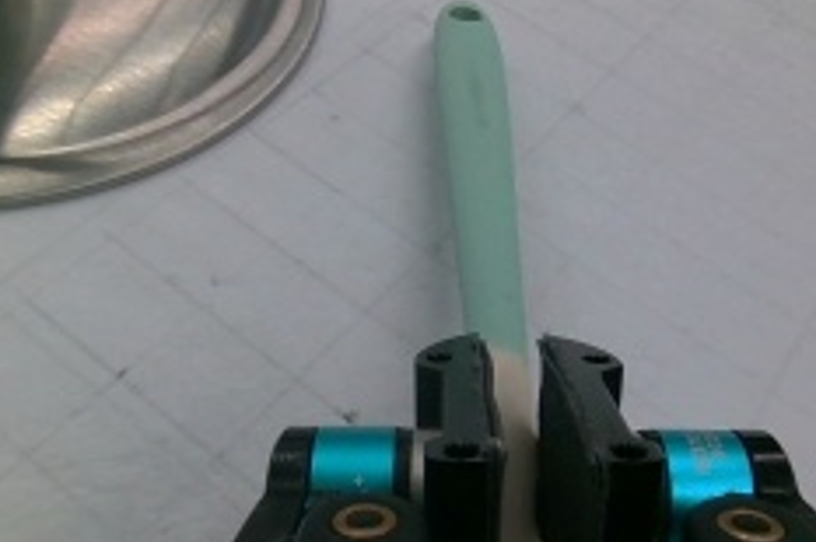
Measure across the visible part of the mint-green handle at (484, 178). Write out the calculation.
True size ≈ 1.2 cm
Edges: (449, 182), (512, 176)
Apparent size = sqrt((512 - 449)^2 + (182 - 176)^2) = 63 px
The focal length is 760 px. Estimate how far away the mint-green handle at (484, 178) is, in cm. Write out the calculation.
Distance = focal length * true size / apparent size = 760 * 1.2 / 63 = 14.5 cm
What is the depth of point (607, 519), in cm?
7.3
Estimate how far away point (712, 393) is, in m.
0.147
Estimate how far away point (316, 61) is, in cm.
18.0
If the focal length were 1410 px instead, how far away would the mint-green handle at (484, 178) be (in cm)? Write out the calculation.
Distance = focal length * true size / apparent size = 1410 * 1.2 / 63 = 26.9 cm
